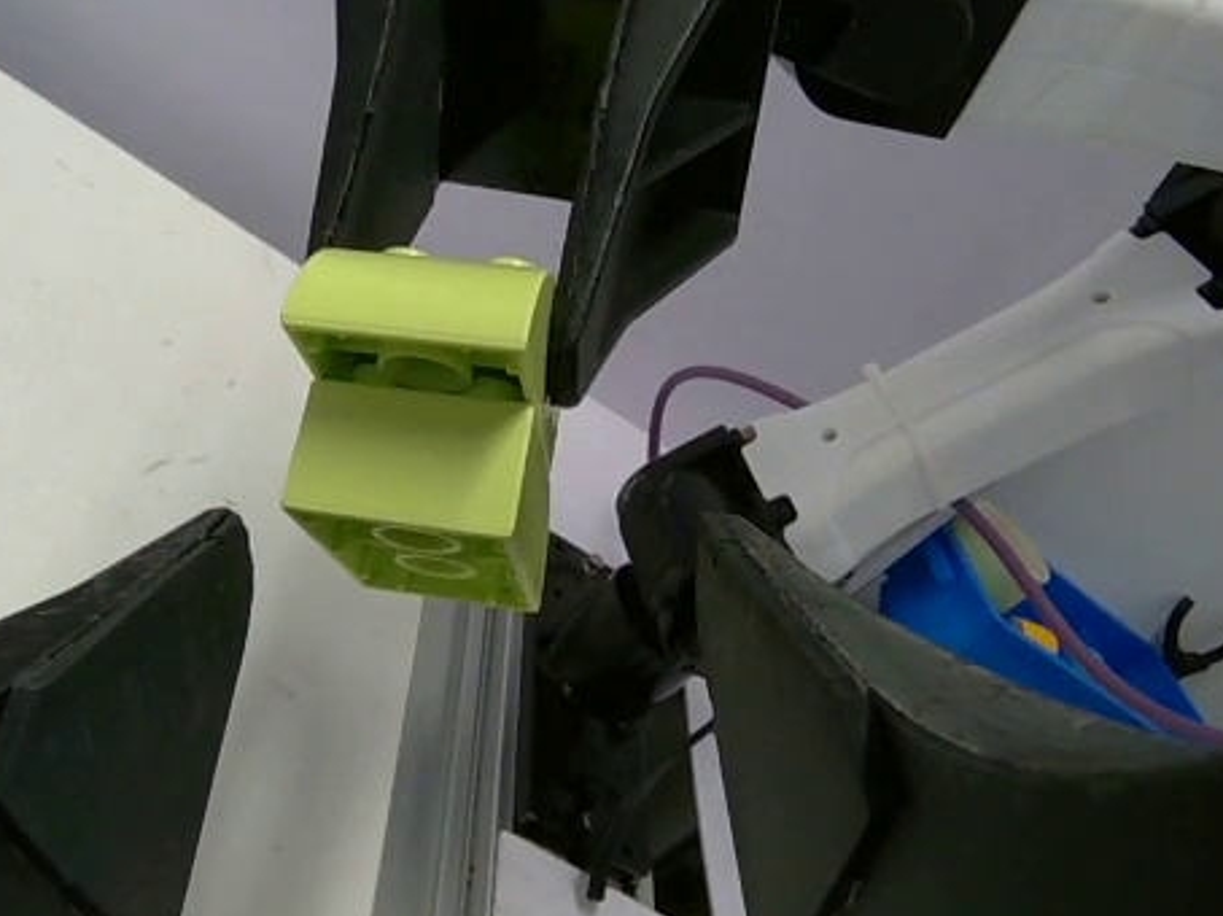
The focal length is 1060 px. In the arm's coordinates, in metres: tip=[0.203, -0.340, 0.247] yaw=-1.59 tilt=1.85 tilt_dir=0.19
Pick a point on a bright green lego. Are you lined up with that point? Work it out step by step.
Bright green lego: at (426, 435)
Where the gripper would land, going straight down: (467, 535)
Gap right in the image ≈ -0.014 m
Gap up in the image ≈ 0.001 m
Image right, in the arm's axes = (cos(yaw), sin(yaw)) = (cos(-1.59), sin(-1.59)) = (-0.019, -1.000)
Image up, in the arm's axes = (-sin(yaw), cos(yaw)) = (1.000, -0.019)
Move = gap right · image right + gap up · image up = -0.014 · (-0.019, -1.000) + 0.001 · (1.000, -0.019) = (0.001, 0.014) m
Target = tip + move = (0.203, -0.340) + (0.001, 0.014) = (0.204, -0.326) m
Distance to move = √(0.001² + 0.014²) = 0.014 m
Lined up (within 0.02 m)? 0.014 < 0.02, so yes
